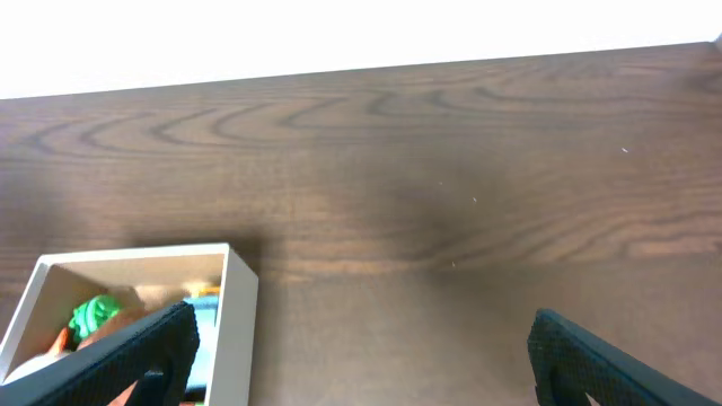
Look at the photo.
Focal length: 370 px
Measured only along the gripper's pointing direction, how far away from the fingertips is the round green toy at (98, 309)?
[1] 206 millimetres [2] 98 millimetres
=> [1]
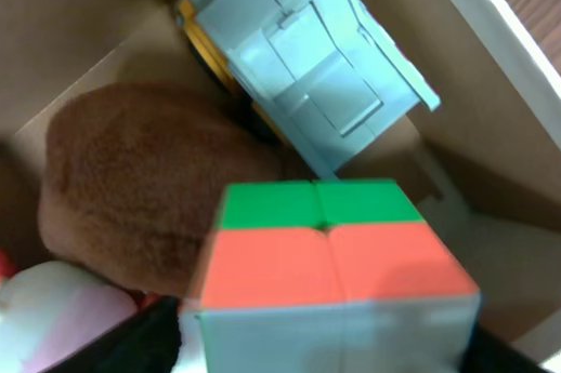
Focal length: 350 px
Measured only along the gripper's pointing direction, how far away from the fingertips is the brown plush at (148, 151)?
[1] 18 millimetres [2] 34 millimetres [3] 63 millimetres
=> [2]
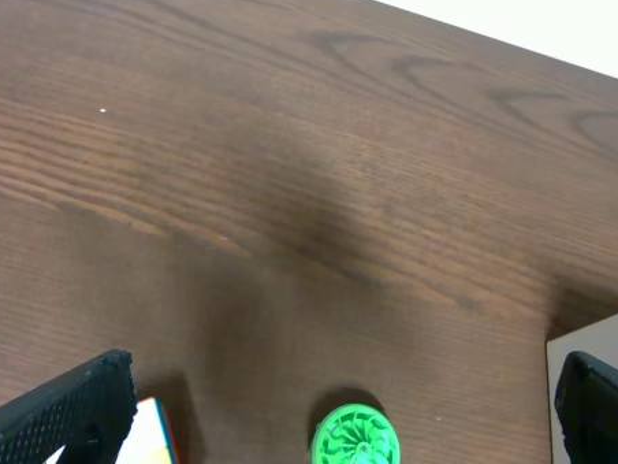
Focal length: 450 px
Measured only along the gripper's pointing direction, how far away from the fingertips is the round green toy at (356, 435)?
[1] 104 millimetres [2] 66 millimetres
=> [1]
